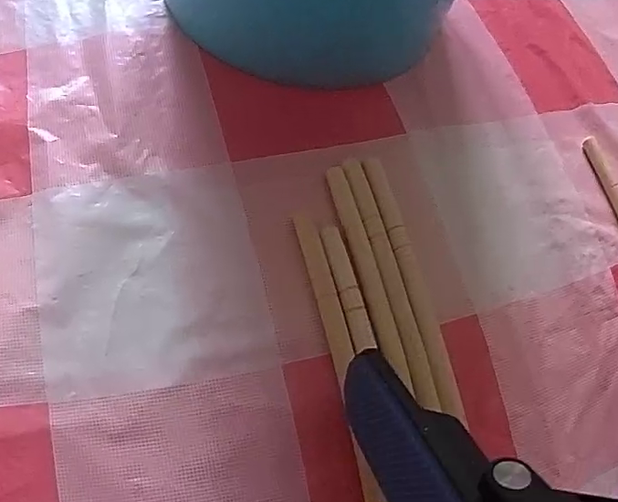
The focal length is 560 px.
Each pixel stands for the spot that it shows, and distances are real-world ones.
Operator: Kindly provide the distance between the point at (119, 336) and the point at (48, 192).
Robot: 45 millimeters
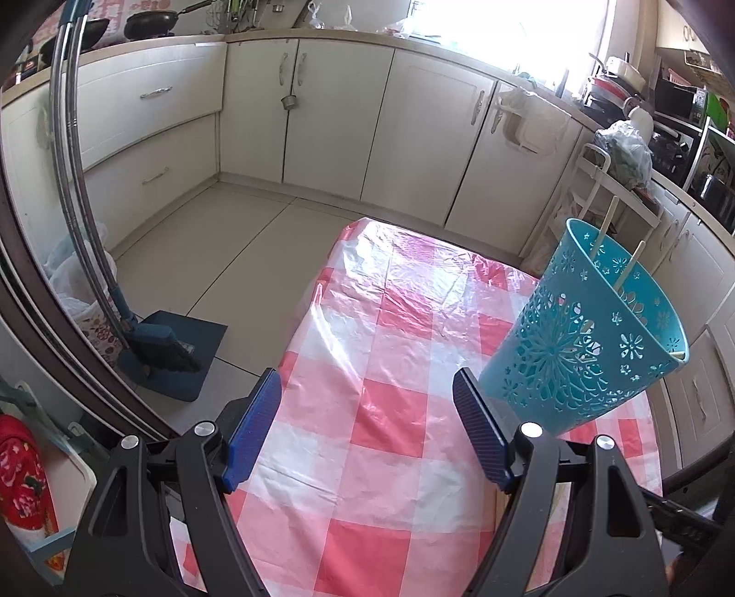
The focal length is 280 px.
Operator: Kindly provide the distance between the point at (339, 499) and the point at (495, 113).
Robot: 1091 millimeters
